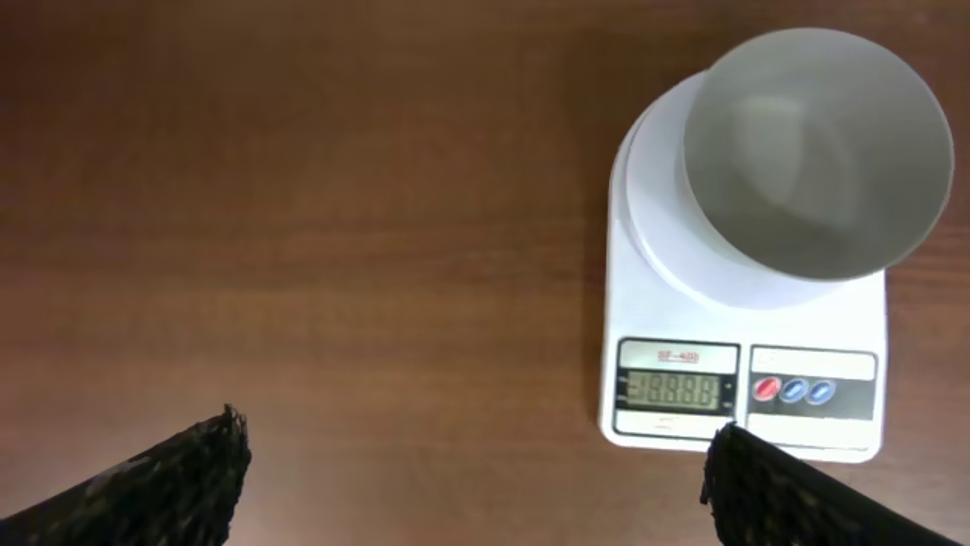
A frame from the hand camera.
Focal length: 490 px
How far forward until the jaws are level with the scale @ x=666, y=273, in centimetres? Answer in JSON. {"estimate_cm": 17.1}
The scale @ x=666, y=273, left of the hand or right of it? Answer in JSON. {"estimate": "right"}
